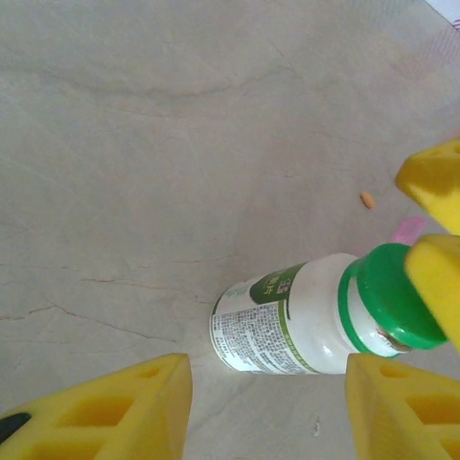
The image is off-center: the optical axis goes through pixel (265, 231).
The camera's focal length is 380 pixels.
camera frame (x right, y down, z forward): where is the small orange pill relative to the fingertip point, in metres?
(0.088, -0.061, 0.232)

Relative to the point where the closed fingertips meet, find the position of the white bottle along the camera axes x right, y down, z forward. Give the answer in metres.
(0.011, -0.001, 0.053)

